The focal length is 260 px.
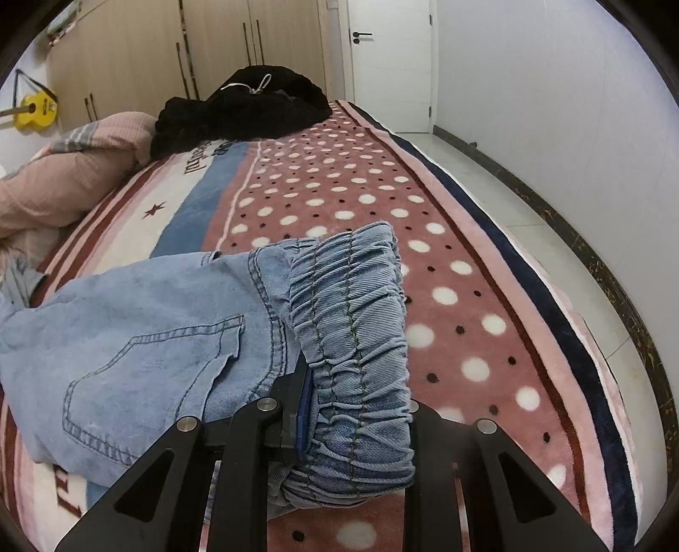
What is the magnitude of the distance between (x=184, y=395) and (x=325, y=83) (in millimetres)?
1793

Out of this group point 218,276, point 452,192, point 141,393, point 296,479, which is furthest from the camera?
point 452,192

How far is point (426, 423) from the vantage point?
0.230 feet

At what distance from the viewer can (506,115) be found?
1118mm

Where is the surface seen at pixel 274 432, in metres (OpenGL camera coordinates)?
(-0.018, -0.043, -0.068)

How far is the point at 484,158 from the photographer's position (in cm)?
150.7

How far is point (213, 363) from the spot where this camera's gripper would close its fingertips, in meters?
0.071

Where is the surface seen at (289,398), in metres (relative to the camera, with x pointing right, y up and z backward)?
(-0.015, -0.035, -0.078)

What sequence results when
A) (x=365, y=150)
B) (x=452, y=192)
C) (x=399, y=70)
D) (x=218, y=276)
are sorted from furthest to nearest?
1. (x=399, y=70)
2. (x=365, y=150)
3. (x=452, y=192)
4. (x=218, y=276)

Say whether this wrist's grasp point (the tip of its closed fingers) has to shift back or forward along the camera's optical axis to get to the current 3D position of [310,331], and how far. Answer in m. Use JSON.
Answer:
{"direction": "back", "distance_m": 0.033}

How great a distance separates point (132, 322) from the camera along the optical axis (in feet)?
0.545

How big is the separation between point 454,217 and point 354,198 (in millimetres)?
115

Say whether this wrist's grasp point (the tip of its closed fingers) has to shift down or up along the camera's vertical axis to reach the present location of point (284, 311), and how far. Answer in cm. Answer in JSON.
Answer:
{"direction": "up", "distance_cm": 2.3}

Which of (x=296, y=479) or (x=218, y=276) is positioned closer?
(x=296, y=479)

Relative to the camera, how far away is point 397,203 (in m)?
0.274

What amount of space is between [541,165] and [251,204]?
1562 mm

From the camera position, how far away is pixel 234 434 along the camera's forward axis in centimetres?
6.2

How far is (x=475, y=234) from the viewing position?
228 millimetres

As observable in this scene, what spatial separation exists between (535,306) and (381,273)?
15.8 centimetres

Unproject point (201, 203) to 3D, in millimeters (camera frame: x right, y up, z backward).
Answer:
(-197, 128, -339)

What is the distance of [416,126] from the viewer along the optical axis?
205.0cm

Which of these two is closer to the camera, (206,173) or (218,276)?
(218,276)

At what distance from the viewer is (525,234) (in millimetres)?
1042

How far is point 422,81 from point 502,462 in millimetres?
2613

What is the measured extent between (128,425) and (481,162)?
7.041ft

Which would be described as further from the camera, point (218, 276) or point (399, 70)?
point (399, 70)

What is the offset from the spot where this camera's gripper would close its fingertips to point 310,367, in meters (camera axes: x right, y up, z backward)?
(-0.010, 0.008, 0.038)
